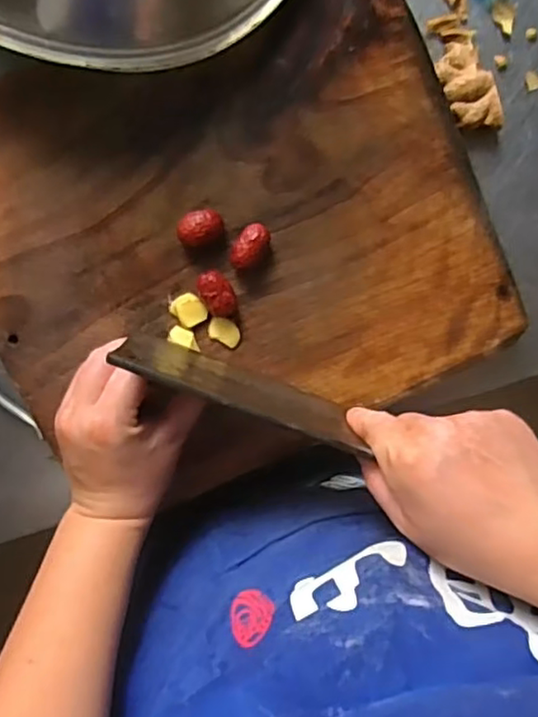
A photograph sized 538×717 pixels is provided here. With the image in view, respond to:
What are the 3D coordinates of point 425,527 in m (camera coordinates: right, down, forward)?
(0.080, 0.087, 0.339)

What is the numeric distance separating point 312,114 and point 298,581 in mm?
306

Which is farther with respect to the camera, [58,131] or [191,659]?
[58,131]

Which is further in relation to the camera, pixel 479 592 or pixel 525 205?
pixel 525 205

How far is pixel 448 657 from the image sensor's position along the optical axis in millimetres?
299

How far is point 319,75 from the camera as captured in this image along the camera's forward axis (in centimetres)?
45.3

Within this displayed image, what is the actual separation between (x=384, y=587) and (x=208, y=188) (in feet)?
0.933

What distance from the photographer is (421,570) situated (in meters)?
0.350

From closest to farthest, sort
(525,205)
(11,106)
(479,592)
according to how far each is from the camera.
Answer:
(479,592), (11,106), (525,205)

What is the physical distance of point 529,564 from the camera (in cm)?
32.0

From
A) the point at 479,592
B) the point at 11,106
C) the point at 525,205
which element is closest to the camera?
the point at 479,592

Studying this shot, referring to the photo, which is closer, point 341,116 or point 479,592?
point 479,592

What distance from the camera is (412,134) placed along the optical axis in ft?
1.532

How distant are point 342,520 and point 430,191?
236mm

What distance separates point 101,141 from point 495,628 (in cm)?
37.5

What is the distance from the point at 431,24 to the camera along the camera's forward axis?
482 millimetres

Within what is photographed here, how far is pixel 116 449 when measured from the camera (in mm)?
395

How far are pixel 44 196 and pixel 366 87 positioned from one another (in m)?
0.231

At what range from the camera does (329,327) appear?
0.474 meters

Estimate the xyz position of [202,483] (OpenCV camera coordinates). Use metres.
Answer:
(-0.049, 0.092, 0.480)

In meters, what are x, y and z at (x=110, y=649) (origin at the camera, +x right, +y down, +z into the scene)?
(-0.095, 0.174, 0.384)

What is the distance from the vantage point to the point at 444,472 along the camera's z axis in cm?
33.2

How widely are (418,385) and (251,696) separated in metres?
0.271
